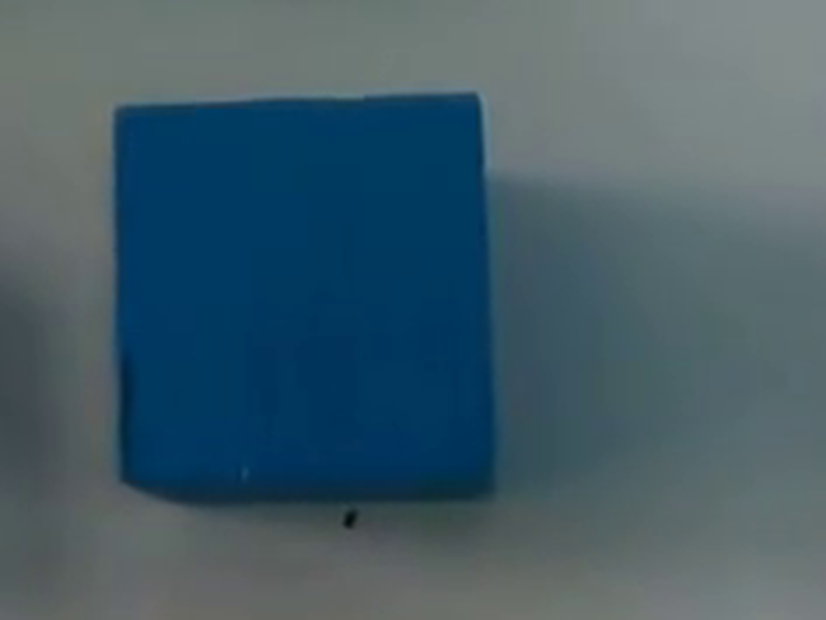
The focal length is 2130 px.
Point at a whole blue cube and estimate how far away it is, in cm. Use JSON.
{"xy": [302, 239], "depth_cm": 28.0}
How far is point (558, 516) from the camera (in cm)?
32.0
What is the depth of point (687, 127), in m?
0.33
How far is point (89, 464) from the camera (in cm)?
32.8
